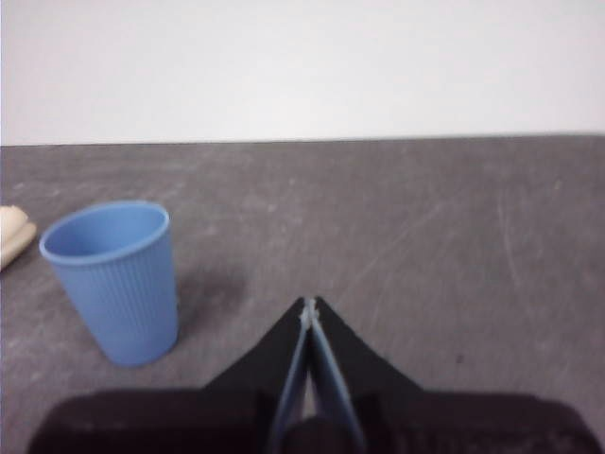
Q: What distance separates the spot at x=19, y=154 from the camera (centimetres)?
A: 76.7
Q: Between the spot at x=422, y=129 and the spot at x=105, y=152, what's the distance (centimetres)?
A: 55.3
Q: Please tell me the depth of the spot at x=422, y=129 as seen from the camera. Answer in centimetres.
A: 73.1
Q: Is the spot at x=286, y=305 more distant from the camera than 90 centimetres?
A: no
